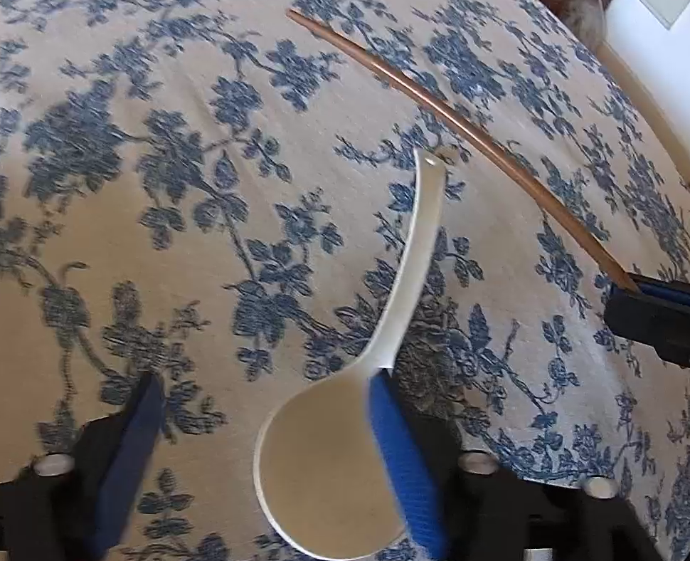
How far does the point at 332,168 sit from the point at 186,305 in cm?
8.7

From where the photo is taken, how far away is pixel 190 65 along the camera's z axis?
19.3 cm

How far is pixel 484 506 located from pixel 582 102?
31.2cm

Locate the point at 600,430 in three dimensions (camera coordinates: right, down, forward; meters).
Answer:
(0.125, 0.070, 0.175)

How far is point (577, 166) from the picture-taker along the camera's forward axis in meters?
0.238

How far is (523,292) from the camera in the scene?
0.190m

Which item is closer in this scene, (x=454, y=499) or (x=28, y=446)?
(x=454, y=499)

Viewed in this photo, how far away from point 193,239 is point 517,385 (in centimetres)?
14.4

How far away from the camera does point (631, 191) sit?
251 millimetres

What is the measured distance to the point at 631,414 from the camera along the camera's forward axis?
0.600 feet

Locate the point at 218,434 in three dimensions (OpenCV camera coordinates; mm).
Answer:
(-40, 51, 134)

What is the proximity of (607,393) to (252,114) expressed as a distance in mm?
216

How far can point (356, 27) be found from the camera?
0.237 meters

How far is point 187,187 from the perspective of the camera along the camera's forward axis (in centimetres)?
16.6

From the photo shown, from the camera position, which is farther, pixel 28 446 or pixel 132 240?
pixel 132 240

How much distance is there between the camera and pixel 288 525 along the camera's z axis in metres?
0.108

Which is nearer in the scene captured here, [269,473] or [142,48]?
[269,473]

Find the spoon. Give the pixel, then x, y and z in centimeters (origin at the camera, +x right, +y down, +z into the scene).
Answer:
[340, 461], at (0.0, 5.4, 12.2)
